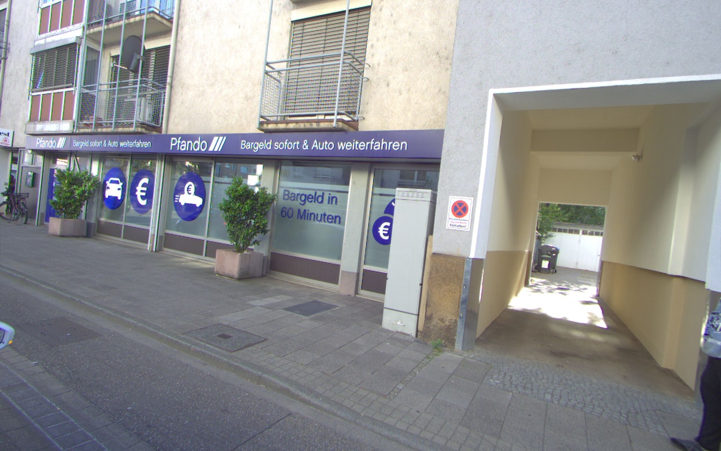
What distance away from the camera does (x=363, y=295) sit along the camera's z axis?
22.7 feet

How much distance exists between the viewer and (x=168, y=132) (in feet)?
31.5

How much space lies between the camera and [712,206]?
4130 mm

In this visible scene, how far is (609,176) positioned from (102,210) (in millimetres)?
16550

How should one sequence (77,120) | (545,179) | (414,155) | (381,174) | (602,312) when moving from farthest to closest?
(545,179) > (77,120) > (602,312) > (381,174) > (414,155)

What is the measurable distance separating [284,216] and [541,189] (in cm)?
997

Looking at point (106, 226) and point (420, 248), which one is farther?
point (106, 226)

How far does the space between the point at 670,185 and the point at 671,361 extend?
239 cm

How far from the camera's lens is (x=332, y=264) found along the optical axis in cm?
722

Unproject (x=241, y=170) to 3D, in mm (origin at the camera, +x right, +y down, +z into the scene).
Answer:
(-3697, -1911, 11351)

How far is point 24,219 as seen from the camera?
12.5 meters

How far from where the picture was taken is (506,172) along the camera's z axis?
19.7 feet

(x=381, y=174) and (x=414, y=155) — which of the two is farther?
(x=381, y=174)

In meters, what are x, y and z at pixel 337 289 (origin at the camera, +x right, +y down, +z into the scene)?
(-0.48, 1.01, 7.17)

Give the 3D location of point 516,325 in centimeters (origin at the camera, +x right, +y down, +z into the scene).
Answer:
(270, 151, 648)

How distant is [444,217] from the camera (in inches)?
185

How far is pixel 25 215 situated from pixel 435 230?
47.8ft

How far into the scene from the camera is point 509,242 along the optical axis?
290 inches

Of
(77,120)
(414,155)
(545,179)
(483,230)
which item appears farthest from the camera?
(545,179)

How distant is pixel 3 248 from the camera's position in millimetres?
8010

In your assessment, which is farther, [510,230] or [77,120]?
[77,120]

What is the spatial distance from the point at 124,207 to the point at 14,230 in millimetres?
3931

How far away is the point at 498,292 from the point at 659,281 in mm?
2355
